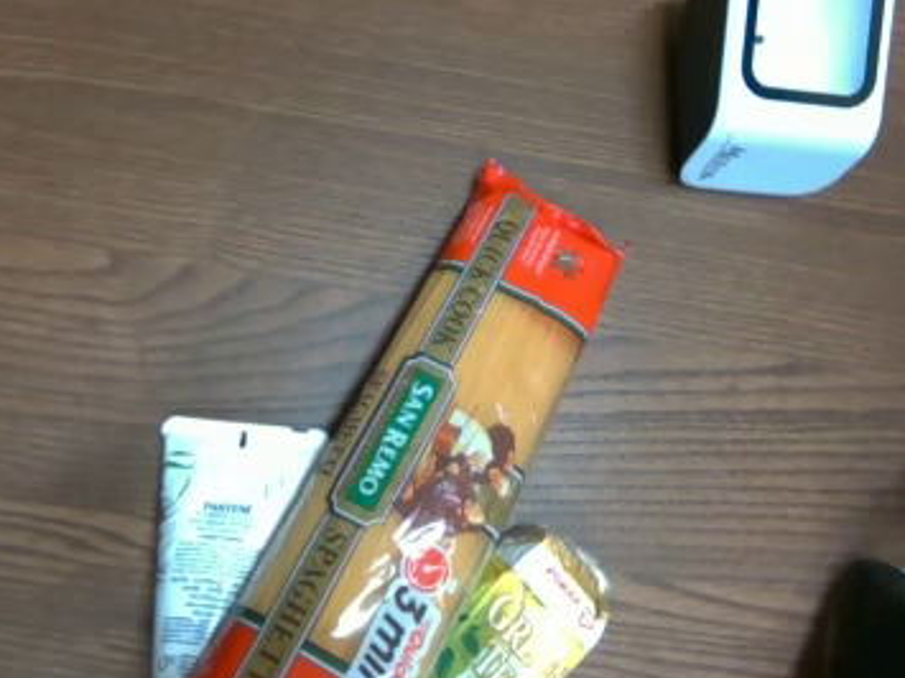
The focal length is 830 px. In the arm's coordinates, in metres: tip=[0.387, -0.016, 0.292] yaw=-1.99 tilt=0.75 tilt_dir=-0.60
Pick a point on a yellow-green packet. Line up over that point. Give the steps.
Yellow-green packet: at (528, 628)
Where the gripper would land: (280, 565)
Gap right in the image ≈ 0.105 m
Gap up in the image ≈ -0.026 m
Image right, in the arm's axes = (cos(yaw), sin(yaw)) = (cos(-1.99), sin(-1.99)) = (-0.407, -0.913)
Image up, in the arm's axes = (-sin(yaw), cos(yaw)) = (0.913, -0.407)
Move = gap right · image right + gap up · image up = 0.105 · (-0.407, -0.913) + (-0.026) · (0.913, -0.407) = (-0.066, -0.085) m
New position = tip + move = (0.387, -0.016) + (-0.066, -0.085) = (0.321, -0.101) m
Length of the move = √((-0.066)² + (-0.085)²) = 0.108 m
Lined up before the move (within 0.02 m)? 0.108 ≥ 0.02, so no
